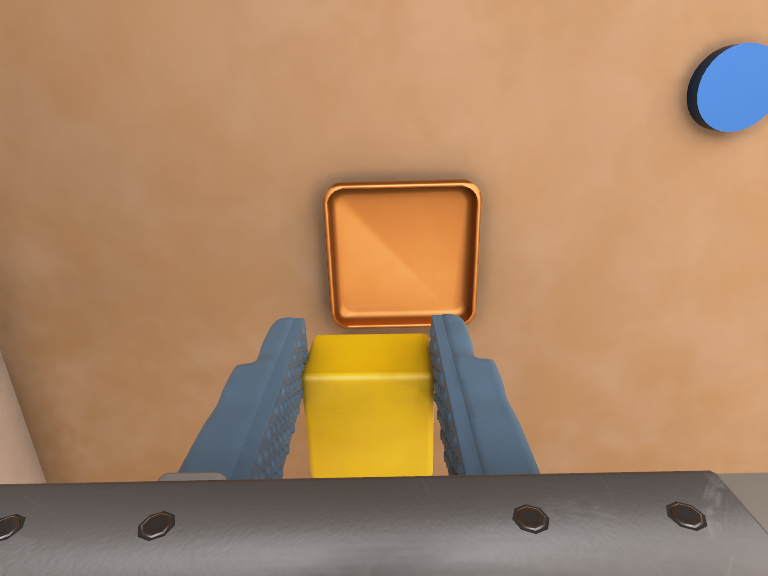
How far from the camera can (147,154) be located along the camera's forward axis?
28.4 centimetres

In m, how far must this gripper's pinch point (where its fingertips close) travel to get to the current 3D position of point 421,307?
0.155

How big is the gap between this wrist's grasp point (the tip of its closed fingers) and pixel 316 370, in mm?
22

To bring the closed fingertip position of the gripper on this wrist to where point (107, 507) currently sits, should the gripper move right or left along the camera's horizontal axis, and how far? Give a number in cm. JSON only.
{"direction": "left", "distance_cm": 3.4}

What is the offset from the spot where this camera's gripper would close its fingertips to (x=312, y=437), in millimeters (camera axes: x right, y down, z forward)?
(-17, 29, -8)

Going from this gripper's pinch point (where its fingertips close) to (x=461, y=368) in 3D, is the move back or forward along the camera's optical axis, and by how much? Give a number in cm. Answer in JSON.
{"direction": "back", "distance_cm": 3.7}

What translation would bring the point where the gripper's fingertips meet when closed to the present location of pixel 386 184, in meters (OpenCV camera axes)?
(0.006, -0.076, 0.114)

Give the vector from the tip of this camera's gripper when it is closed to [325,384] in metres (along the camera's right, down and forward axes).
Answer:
(-0.012, 0.011, -0.016)

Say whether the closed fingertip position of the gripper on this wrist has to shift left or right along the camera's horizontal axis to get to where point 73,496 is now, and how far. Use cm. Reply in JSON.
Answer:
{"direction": "left", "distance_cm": 4.0}

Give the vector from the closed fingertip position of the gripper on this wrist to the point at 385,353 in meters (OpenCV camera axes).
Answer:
(0.005, 0.003, -0.005)

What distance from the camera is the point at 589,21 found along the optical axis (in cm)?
26.0

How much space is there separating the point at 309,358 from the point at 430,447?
0.155ft

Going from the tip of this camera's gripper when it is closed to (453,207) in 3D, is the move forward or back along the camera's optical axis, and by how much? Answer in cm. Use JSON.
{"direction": "forward", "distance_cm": 12.9}

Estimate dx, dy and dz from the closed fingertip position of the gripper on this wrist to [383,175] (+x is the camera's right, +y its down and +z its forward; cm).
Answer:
(0.5, -8.4, 12.6)

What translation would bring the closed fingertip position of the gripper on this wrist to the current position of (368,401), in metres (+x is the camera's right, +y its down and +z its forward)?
(0.000, 0.016, -0.014)

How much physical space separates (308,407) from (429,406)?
1.45 inches

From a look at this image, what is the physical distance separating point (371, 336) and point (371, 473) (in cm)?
4.4

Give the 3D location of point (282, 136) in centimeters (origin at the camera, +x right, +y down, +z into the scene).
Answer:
(-5.8, -8.6, 28.1)

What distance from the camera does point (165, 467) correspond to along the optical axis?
367 mm

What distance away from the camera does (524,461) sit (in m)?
0.094
